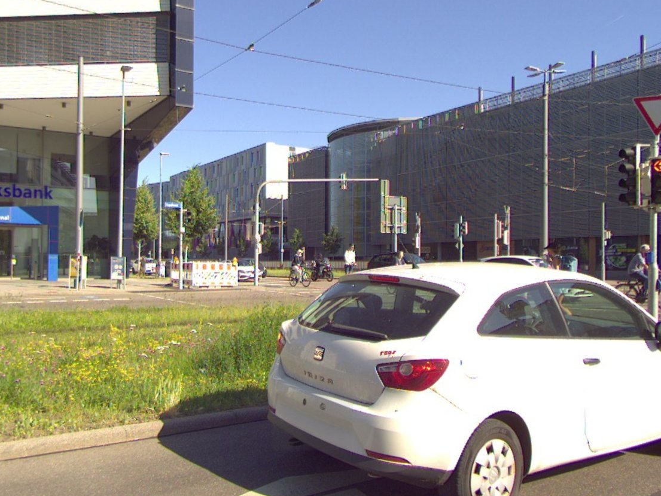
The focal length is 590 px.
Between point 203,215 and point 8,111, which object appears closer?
point 8,111

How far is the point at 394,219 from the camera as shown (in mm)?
37952

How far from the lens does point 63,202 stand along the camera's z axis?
33.4 metres

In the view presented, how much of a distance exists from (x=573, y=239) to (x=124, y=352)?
75.0 m

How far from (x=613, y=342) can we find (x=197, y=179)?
35.3m

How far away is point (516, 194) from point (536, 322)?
81.6m

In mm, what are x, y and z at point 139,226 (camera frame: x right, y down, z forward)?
(-15086, -1638, 44914)

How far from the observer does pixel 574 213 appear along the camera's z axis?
75156mm

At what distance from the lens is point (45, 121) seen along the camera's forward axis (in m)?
30.9

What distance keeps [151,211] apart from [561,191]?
52.2 meters

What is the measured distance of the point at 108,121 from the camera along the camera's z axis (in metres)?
31.2

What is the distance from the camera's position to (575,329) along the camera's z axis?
4.13m

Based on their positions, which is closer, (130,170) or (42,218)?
(42,218)

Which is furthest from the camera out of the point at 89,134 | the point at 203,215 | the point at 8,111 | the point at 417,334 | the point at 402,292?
the point at 203,215

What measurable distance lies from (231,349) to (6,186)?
3000 centimetres

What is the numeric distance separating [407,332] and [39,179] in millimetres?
33346

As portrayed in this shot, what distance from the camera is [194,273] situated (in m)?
27.0

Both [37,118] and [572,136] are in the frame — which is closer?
[37,118]

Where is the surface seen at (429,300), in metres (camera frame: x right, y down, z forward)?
(0.57, 0.30, 3.58)

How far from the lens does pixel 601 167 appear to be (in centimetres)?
7269

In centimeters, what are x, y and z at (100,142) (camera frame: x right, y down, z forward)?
(-1385, -613, 3411)

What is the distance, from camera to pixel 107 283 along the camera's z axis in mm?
23045

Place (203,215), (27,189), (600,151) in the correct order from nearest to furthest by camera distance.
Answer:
(27,189)
(203,215)
(600,151)
